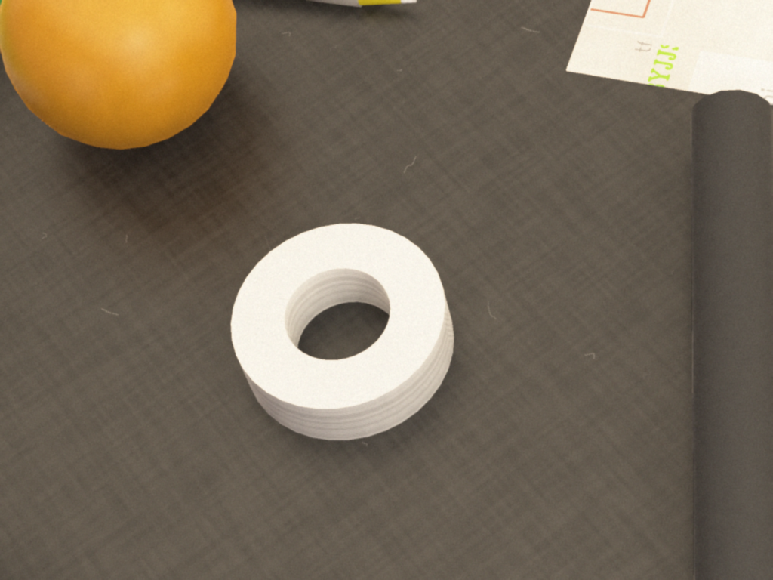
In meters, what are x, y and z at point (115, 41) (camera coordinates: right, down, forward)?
(-0.082, -0.075, 0.639)

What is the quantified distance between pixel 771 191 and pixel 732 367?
65 mm

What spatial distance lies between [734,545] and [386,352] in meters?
0.119

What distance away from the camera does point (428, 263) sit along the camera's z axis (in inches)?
24.63

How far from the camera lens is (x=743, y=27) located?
677mm

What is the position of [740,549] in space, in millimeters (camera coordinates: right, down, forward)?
(93, 68, 553)

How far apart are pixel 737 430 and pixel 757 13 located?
16.8 centimetres

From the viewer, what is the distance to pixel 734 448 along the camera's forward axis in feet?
1.866

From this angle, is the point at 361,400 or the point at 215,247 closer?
the point at 361,400

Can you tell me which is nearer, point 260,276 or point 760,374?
point 760,374

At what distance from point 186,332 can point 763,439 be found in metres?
0.184

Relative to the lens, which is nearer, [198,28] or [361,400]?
[361,400]

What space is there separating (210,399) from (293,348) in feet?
0.115

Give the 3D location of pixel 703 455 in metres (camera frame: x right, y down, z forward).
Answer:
(0.086, 0.045, 0.574)

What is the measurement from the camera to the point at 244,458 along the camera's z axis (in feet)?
2.043

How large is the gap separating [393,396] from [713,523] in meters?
0.102

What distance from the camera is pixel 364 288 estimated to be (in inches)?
25.08

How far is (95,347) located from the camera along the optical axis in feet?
2.142

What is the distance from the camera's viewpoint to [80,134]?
2.174 feet

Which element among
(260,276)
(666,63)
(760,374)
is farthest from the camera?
(666,63)

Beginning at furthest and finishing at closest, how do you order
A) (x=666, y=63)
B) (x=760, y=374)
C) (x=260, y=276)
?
(x=666, y=63), (x=260, y=276), (x=760, y=374)

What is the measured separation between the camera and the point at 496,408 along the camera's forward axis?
2.025 feet

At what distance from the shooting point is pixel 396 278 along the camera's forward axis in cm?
62.5
